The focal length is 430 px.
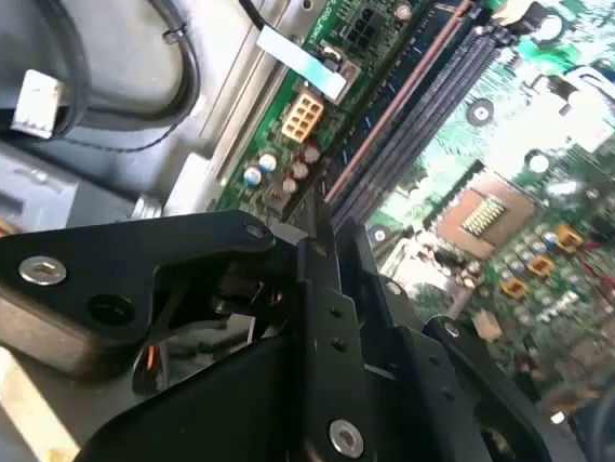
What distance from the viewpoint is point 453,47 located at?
165mm

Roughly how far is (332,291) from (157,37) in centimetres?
14.8

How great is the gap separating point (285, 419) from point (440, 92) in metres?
0.148

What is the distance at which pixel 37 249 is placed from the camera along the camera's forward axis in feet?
0.231

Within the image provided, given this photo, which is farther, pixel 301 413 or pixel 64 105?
pixel 64 105

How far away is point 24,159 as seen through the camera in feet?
0.507

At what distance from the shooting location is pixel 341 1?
162 millimetres

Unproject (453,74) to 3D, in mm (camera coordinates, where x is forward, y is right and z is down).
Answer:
(169, 58, -62)

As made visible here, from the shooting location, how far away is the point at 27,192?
0.161 m

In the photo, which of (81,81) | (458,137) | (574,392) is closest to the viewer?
(81,81)

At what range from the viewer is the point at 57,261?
0.231 feet

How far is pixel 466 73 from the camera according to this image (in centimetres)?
17.0

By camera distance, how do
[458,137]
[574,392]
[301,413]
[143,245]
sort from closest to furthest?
[301,413] < [143,245] < [458,137] < [574,392]

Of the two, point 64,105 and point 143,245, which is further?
point 64,105

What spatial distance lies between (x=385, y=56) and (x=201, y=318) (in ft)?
0.419

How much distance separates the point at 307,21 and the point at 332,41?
0.015 m

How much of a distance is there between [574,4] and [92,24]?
194mm

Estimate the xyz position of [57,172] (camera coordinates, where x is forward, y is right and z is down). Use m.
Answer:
(0.158, -0.092, -0.021)

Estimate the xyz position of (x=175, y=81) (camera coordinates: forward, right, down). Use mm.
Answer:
(196, -60, -68)

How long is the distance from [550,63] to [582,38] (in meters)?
0.013

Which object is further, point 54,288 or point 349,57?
point 349,57

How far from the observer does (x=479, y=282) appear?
23.7cm

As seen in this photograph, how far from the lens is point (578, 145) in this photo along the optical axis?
0.192m
